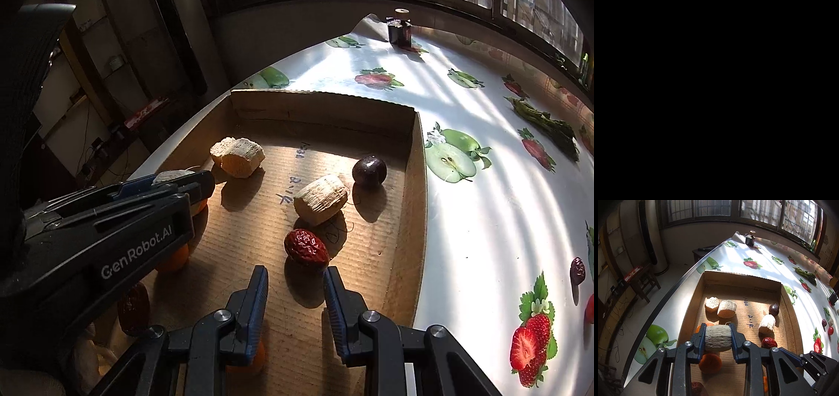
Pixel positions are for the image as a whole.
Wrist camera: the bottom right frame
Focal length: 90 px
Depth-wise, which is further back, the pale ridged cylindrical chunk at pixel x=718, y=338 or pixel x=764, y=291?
Pixel x=764, y=291 is further.

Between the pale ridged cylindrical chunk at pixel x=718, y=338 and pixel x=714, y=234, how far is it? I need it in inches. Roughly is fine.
~54 in

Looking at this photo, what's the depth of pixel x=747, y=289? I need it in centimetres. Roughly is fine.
The depth is 22 cm.

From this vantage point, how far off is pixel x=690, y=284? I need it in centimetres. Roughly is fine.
Estimated at 21 cm.

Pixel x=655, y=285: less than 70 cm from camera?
no

